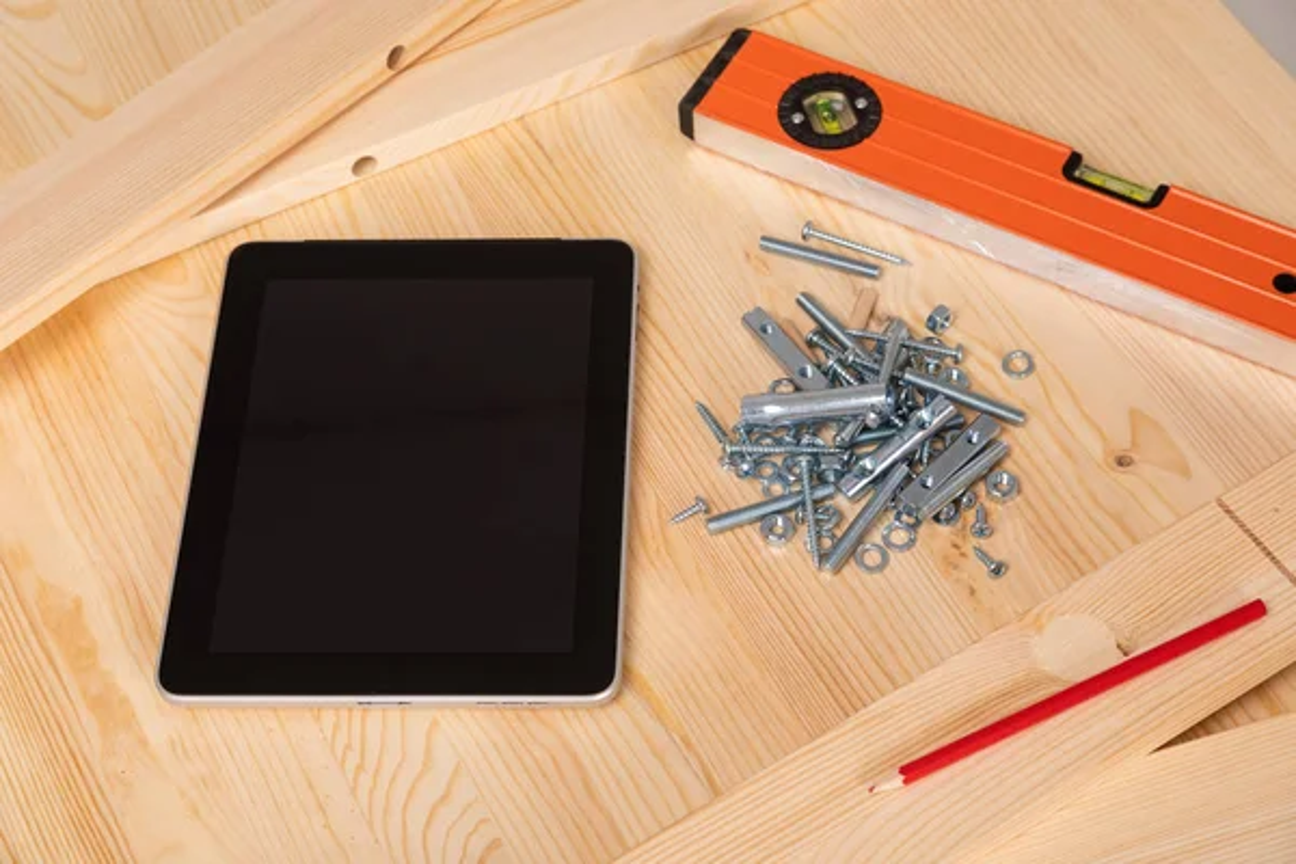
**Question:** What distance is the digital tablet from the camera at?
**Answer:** approx. 37.3 inches

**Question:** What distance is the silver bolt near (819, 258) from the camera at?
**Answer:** approx. 39.7 inches

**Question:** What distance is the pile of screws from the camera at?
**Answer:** approx. 38.2 inches

